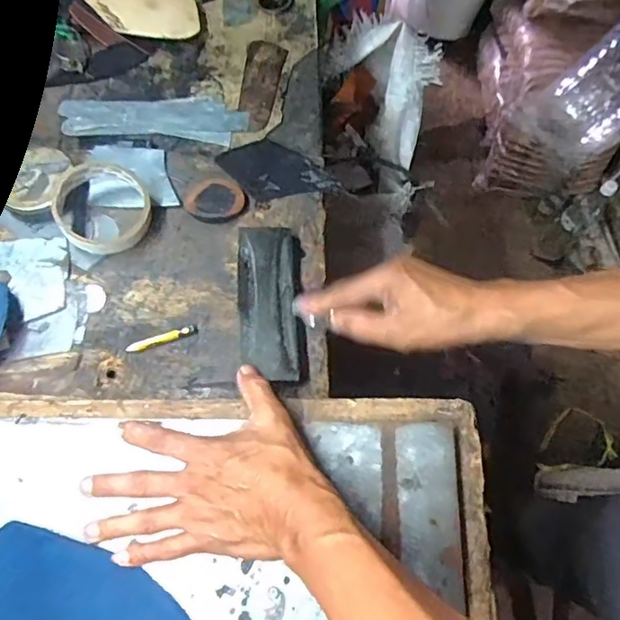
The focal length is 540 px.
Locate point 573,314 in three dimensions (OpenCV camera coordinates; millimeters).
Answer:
(184, 3, 376)

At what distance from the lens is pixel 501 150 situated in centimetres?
143.3

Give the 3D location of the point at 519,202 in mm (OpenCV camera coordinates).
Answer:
(584, -299, 1504)

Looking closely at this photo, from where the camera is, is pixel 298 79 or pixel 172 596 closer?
pixel 172 596

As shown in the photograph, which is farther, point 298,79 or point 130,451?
point 298,79

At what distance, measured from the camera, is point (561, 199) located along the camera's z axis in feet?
4.91

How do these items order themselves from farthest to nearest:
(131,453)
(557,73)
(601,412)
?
(557,73) > (601,412) > (131,453)

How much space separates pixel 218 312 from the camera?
48.5 centimetres

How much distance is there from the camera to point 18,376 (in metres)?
0.47

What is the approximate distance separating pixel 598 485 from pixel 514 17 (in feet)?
4.53

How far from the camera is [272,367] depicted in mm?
446

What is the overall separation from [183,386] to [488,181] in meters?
1.30

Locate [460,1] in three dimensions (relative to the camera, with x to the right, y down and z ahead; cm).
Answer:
(47.6, -97.5, 170.7)

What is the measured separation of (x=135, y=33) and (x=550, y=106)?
3.720 feet

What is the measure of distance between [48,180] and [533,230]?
1352 mm

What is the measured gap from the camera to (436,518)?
1.229 feet

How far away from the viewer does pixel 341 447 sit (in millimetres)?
398

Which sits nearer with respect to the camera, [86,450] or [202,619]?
[202,619]

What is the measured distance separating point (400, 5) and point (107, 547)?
1.96 m

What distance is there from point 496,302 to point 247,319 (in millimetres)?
204

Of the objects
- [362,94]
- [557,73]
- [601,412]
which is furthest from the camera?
[557,73]

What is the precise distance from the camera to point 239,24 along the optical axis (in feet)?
2.20

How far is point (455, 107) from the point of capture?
68.99 inches
